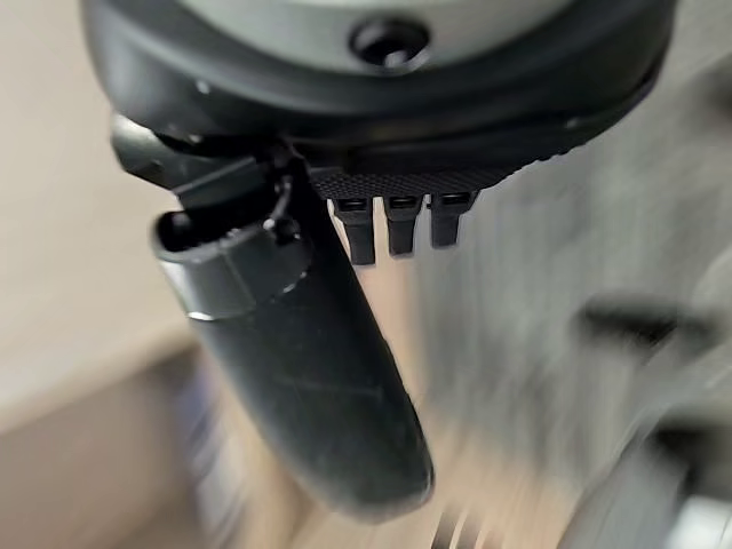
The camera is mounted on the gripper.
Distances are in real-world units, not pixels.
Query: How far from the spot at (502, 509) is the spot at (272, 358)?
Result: 0.741 m.
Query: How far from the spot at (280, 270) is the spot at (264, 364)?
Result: 0.018 m.
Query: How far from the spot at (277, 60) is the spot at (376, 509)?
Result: 0.086 m.
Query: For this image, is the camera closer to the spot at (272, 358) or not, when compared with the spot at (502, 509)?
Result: Yes.
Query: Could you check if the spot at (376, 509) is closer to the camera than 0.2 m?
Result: Yes.
